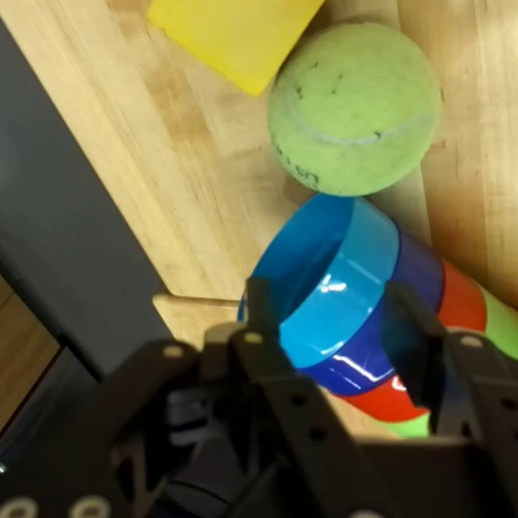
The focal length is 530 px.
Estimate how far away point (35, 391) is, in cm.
261.7
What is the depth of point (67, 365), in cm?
278.6
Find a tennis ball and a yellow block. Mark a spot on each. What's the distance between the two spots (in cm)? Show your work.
Tennis ball: pixel (355, 94), depth ≈ 17.4 cm
Yellow block: pixel (240, 34), depth ≈ 18.1 cm
Difference across the image ≈ 4.4 cm
Depth difference = 18.1 − 17.4 = 0.7 cm
Distance = √(difference across the image² + depth difference²) = √(4.4² + 0.7²) = 4.5 cm
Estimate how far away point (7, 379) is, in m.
2.474
